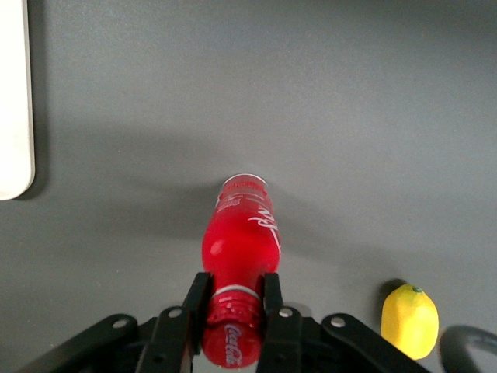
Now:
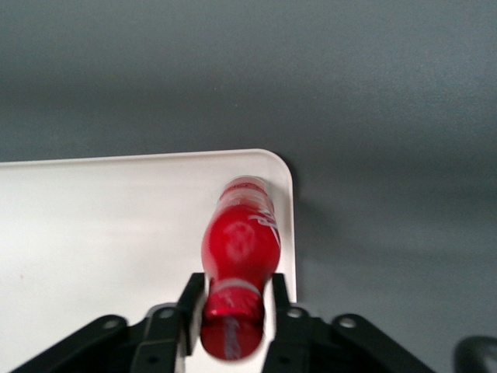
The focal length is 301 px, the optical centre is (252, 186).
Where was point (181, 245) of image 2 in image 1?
out of view
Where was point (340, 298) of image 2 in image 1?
[87, 84]
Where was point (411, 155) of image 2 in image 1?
out of view
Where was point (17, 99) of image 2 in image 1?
out of view
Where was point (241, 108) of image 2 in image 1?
out of view
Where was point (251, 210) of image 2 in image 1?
moved
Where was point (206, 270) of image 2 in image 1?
moved
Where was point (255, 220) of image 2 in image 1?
moved
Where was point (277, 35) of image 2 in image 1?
out of view
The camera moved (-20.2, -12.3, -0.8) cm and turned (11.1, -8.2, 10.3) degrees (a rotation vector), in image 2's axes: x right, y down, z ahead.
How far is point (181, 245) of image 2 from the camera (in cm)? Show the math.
In image 1: out of view, so can't triangulate
Depth ≈ 30.6 cm
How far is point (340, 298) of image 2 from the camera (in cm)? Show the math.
In image 1: (87, 84)
Lens distortion: small
With the camera's turn undone = (87, 84) rotated by (-11.1, 8.2, -10.3) degrees = (135, 174)
Parallax in x = 135 - 340 = -205 px
Pixels from centre = 135 - 252 = -117 px
Depth = (focal length · move right - pixels from centre · move ahead) / parallax = (301 · (-20.2) - (-117) · (-0.8)) / (-205) = (-6080.2 - 93.6) / (-205) = -6173.8 / (-205) = 30.1 cm
